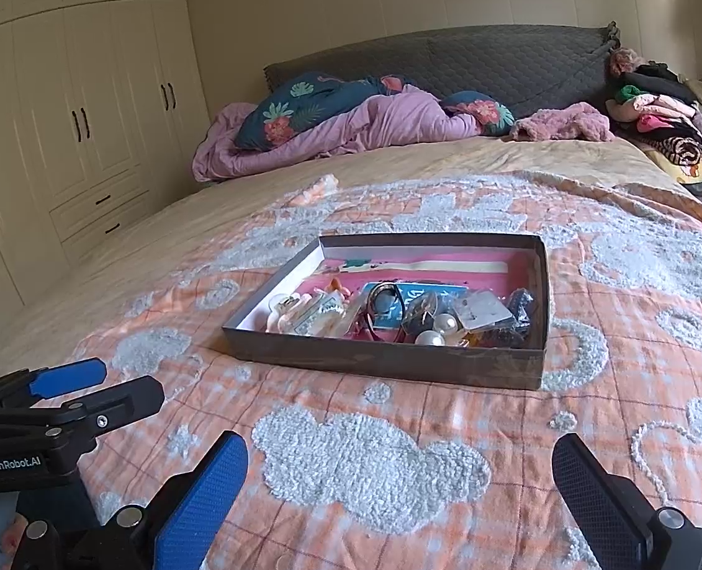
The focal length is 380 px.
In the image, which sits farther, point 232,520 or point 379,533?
point 232,520

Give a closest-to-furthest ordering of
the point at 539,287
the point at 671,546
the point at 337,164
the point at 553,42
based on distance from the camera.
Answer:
1. the point at 671,546
2. the point at 539,287
3. the point at 337,164
4. the point at 553,42

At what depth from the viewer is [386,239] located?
50.9cm

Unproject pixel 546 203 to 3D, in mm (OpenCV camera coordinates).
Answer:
(356, -161, 632)

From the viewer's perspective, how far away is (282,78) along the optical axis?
227.6cm

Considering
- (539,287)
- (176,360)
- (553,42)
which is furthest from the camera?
(553,42)

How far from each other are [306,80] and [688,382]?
1852 mm

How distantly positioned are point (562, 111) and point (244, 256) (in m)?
1.42

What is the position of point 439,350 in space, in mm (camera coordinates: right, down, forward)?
(66, 49, 277)

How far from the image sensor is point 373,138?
1558 mm

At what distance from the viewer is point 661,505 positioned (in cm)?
14.1

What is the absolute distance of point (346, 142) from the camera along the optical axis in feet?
5.27

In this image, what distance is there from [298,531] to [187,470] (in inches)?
4.68

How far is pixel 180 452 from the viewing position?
285 mm

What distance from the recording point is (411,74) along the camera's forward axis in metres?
1.92

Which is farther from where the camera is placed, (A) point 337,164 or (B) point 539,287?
(A) point 337,164

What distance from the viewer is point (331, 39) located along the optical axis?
2.16 m

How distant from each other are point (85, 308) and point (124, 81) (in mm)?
2241

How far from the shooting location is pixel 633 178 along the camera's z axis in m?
0.72

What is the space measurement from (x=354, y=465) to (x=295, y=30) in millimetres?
2771

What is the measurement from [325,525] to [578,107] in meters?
1.75

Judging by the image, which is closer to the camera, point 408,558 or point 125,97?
point 408,558

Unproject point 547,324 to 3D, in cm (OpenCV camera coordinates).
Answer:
(15.3, 2.9, 27.0)
